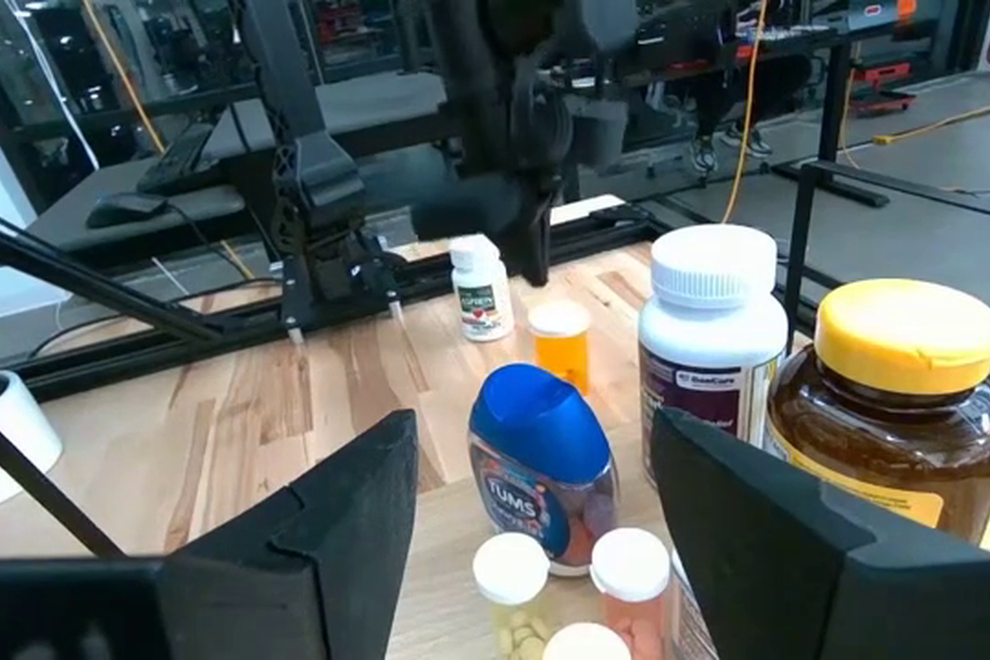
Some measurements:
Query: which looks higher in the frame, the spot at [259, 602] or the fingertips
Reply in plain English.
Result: The fingertips are higher in the frame.
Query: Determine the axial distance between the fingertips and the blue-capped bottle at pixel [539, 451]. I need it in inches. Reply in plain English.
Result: Ignoring sideways offset, the blue-capped bottle at pixel [539, 451] is ahead of the fingertips along the gripper's pointing direction by 4.1 in.
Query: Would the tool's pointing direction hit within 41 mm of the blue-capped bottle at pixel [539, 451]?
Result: No.
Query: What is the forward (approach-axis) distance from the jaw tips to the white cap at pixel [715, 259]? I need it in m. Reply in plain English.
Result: Along the tool axis, the white cap at pixel [715, 259] sits beyond the tool tip by 0.139 m.
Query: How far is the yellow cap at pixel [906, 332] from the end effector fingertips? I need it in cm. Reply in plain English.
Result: The separation between the fingertips and the yellow cap at pixel [906, 332] measures 12.5 cm.
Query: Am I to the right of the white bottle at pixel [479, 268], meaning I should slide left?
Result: Yes.
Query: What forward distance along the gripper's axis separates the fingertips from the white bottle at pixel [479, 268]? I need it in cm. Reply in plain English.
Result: For the fingertips to be even with the white bottle at pixel [479, 268], the arm must advance 40.1 cm.
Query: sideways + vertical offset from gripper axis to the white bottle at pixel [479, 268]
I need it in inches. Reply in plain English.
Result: The alignment correction needed for the white bottle at pixel [479, 268] in the end effector's frame is 0.8 in left and 2.9 in down.
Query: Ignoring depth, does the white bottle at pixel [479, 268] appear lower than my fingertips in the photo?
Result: No.
